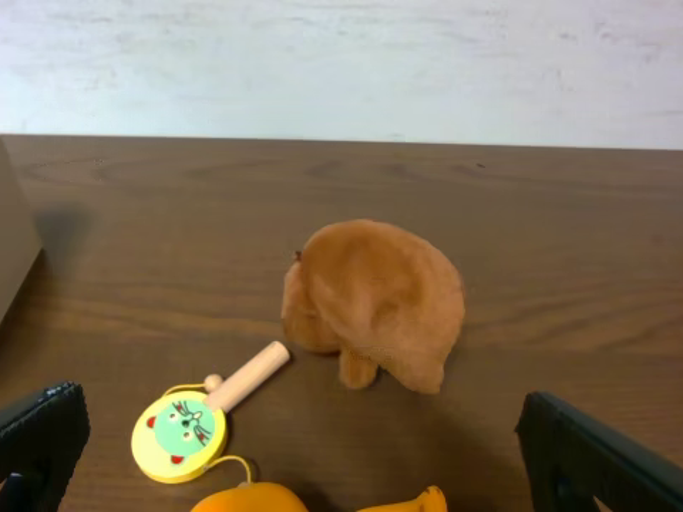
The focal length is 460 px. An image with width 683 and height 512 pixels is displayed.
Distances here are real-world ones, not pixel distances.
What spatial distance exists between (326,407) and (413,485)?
0.062m

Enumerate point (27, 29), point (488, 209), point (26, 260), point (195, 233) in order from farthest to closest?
point (27, 29)
point (488, 209)
point (195, 233)
point (26, 260)

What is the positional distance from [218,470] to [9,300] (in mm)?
208

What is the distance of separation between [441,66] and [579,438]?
53.8 centimetres

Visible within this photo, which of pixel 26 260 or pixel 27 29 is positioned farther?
pixel 27 29

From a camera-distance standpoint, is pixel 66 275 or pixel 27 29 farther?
pixel 27 29

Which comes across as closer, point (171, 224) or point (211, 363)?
point (211, 363)

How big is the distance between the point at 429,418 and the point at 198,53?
18.54 inches

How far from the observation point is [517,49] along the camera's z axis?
1.784 feet

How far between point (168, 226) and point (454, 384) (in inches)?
10.94

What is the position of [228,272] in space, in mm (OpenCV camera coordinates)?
(-90, 13, 362)

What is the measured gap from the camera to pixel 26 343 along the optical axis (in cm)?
28.9

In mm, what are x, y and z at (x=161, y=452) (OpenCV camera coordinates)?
(-92, 100, 227)

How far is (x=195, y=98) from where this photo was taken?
21.82 inches

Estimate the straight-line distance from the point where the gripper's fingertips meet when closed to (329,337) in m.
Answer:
0.181

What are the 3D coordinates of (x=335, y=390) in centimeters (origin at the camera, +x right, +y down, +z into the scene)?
(-0.4, 8.1, 27.8)

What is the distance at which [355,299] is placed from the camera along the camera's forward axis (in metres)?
0.252

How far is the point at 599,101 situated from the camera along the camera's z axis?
584 mm

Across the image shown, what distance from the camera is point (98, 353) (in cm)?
28.7

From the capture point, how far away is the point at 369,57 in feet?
1.768

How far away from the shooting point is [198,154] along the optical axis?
53.9 centimetres

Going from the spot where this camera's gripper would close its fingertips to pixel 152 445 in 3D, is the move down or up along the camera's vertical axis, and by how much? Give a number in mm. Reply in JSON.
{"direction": "down", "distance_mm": 64}

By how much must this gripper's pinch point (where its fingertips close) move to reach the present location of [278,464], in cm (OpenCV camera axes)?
(-2.4, 7.4, 14.3)

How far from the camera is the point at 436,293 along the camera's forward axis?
248 millimetres

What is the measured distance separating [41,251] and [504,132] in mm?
535

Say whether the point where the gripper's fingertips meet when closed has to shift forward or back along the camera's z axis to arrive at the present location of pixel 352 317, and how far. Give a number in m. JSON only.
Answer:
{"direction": "forward", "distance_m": 0.159}

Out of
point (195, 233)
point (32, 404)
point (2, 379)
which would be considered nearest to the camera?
point (32, 404)
